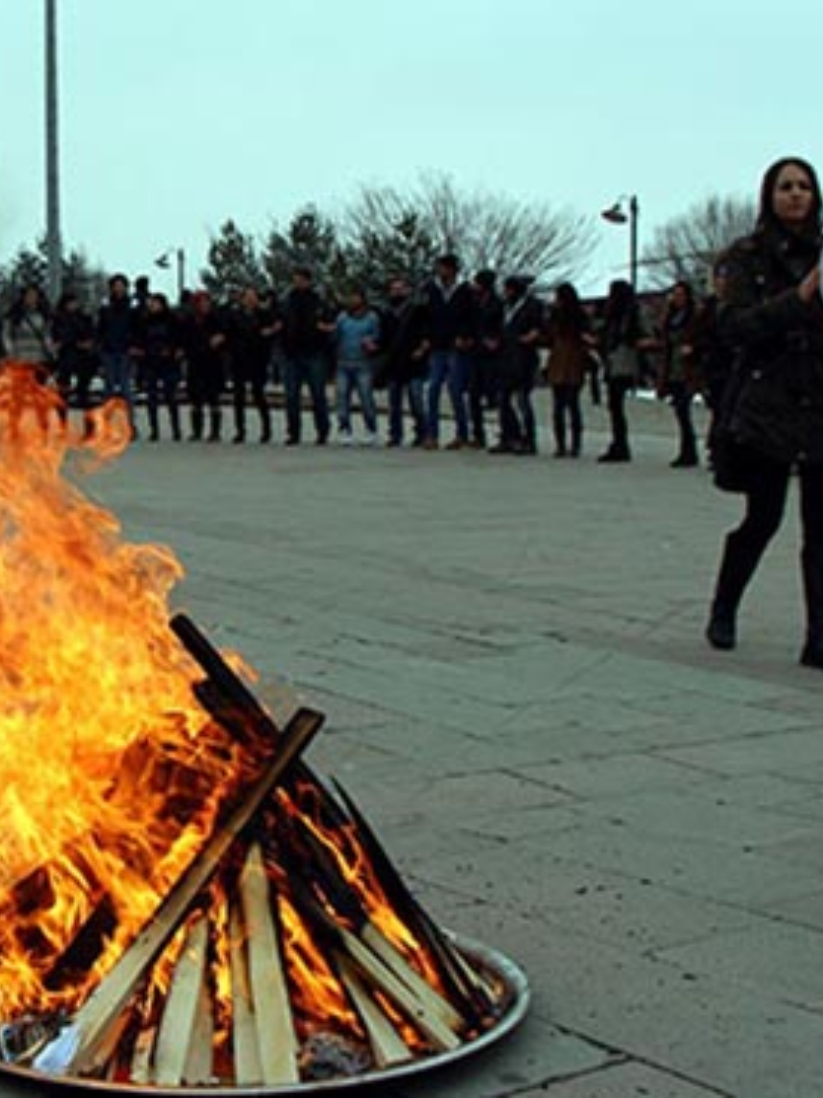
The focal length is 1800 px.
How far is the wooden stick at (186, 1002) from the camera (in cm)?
325.8
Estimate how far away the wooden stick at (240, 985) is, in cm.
325.6
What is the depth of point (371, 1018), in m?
3.303
